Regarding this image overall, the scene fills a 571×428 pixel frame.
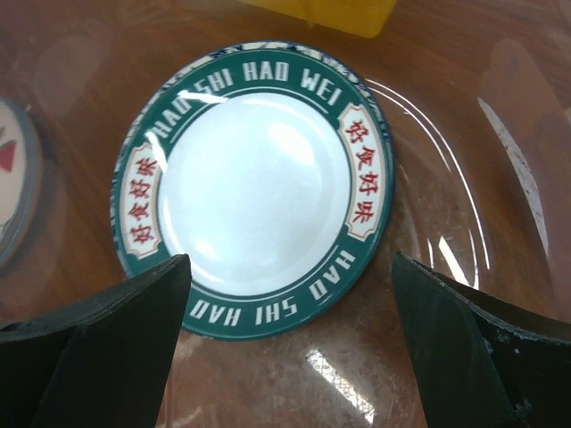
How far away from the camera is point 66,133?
34.7 cm

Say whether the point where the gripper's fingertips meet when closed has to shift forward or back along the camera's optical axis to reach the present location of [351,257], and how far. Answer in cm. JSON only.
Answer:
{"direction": "forward", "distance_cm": 5.9}

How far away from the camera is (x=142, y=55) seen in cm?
33.6

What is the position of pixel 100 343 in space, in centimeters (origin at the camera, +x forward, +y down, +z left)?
(8.1, 2.9, 4.5)

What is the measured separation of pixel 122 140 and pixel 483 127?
297 mm

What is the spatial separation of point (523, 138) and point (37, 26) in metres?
0.49

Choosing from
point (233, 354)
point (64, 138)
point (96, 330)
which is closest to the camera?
point (96, 330)

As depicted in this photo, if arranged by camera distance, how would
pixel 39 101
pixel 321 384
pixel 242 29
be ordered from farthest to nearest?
pixel 39 101 → pixel 242 29 → pixel 321 384

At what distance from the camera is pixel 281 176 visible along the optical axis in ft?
0.80

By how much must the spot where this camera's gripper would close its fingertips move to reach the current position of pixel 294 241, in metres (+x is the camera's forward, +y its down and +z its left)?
(0.082, -0.004, -0.003)

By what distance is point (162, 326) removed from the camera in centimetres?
11.8

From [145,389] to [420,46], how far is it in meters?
0.27

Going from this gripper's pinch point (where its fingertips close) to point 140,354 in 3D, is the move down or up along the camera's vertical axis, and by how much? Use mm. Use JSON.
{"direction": "down", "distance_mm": 21}

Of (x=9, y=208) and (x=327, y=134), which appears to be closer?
(x=327, y=134)

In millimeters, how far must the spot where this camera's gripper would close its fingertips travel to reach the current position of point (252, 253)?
93

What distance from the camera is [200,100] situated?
267 mm

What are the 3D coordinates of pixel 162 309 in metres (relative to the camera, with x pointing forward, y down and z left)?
(0.118, 0.031, 0.044)

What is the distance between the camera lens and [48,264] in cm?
32.0

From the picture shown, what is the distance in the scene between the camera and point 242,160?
0.26 m

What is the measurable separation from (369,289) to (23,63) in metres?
0.45

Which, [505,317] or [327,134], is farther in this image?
[327,134]

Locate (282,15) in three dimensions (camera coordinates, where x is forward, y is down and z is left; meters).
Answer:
(0.292, -0.171, 0.009)

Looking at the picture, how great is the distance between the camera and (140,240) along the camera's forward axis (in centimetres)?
25.6

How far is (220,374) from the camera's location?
0.25 meters

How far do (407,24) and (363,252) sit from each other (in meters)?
0.18

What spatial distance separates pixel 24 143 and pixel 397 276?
1.185 feet

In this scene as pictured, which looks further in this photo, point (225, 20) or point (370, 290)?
point (225, 20)
